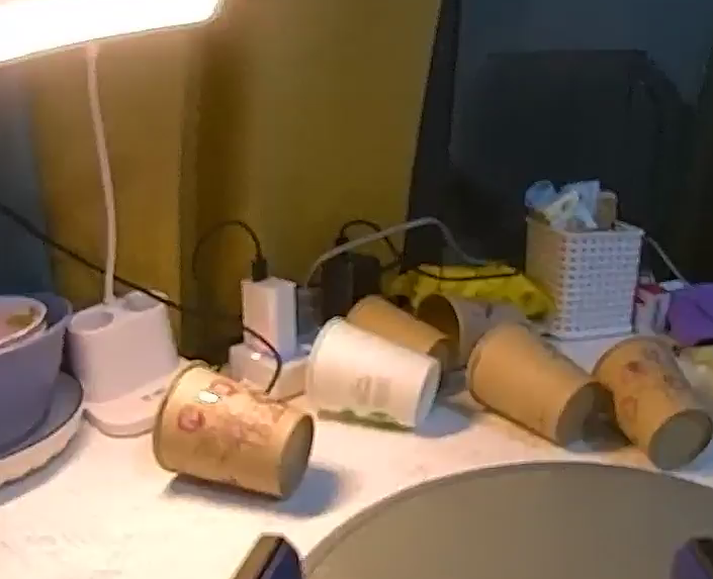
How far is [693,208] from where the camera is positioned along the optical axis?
3.457ft

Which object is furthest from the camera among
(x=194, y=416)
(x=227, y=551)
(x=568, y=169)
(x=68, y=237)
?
(x=568, y=169)

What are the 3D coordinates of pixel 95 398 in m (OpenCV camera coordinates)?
(-0.209, 0.077, 0.455)

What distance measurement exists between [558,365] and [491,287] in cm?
18.5

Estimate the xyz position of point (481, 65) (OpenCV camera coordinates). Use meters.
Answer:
(0.133, -0.263, 0.677)

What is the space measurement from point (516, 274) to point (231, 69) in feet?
1.10

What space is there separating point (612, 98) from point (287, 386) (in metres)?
0.66

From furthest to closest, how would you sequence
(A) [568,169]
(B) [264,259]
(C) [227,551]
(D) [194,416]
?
1. (A) [568,169]
2. (B) [264,259]
3. (D) [194,416]
4. (C) [227,551]

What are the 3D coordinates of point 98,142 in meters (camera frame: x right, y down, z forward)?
(-0.178, -0.104, 0.391)

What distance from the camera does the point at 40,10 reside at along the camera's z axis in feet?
0.91

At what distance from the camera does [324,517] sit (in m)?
0.34

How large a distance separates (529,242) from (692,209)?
0.61 meters

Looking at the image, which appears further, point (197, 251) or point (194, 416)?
point (197, 251)

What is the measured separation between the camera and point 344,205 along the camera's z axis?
0.57m

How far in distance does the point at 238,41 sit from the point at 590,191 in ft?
1.28

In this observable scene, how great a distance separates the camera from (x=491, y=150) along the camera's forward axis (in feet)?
2.35

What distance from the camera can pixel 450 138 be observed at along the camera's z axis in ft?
2.21

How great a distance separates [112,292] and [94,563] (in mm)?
245

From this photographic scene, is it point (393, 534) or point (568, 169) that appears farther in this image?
point (568, 169)

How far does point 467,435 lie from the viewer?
43.2 cm

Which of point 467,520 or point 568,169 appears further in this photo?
point 568,169

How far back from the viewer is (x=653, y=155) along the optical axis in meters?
0.94

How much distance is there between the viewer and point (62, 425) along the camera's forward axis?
15.37 inches
